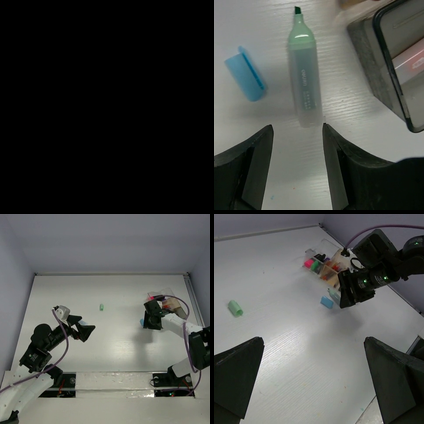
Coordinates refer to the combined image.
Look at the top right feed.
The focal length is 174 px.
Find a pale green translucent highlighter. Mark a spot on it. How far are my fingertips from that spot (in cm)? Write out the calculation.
Where the fingertips would meet: at (297, 128), depth ≈ 14.9 cm
Pale green translucent highlighter: at (303, 78), depth ≈ 15.9 cm
Forward = object depth − fingertip depth = 15.9 − 14.9 = 1.0 cm
Right of the fingertips ≈ 0.5 cm
Down from the fingertips ≈ -4.4 cm
Distance = √(forward² + right² + down²) = √(1.0² + 0.5² + (-4.4)²) = 4.5 cm
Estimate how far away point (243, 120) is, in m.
0.17
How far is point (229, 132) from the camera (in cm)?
17.8
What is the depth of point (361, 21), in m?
0.11
